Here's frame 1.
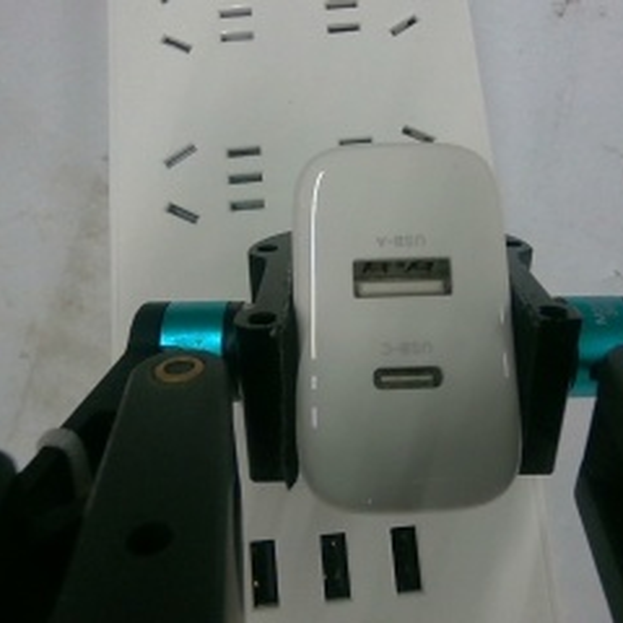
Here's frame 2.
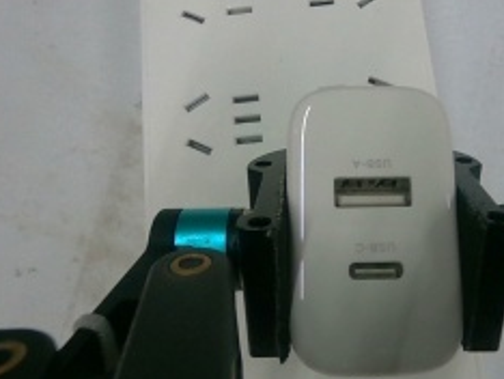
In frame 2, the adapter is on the right.
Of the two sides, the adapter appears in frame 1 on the right.
